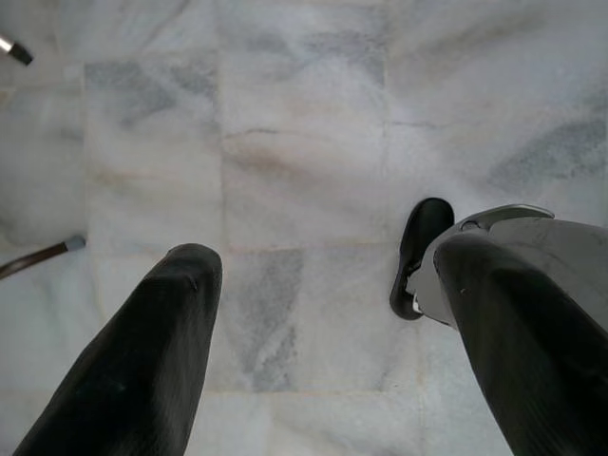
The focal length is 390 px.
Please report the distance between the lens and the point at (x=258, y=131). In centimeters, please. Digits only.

64.6

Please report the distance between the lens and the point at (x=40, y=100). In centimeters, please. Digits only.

71.8

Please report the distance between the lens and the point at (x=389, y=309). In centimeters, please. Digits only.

62.3

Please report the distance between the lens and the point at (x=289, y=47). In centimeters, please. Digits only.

63.2

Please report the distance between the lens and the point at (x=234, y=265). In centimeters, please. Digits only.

66.3

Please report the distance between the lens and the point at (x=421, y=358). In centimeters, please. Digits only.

61.8

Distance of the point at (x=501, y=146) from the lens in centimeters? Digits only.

59.0

